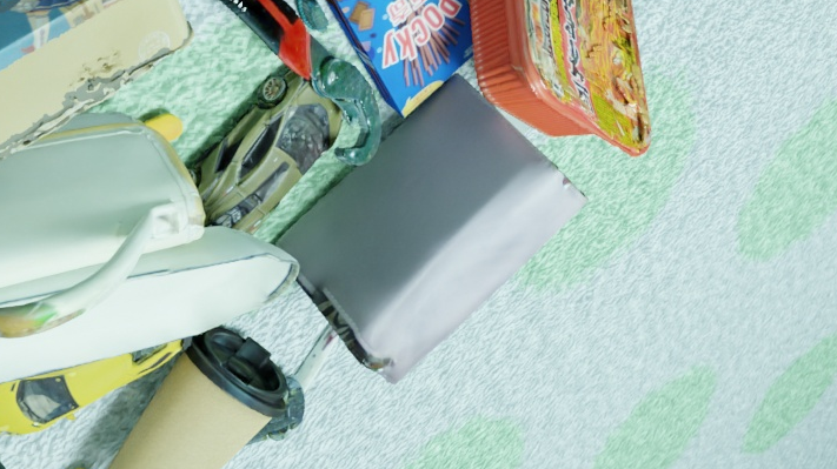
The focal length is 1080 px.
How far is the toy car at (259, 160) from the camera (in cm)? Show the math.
Opposite edges: (313, 90), (206, 224)
Real size ~ 11.6 cm
Size in pixels = sqrt((313 - 206)**2 + (224 - 90)**2) = 171 px
Depth = focal length * real size / size in pixels = 1080 * 11.6 / 171 = 73.3 cm
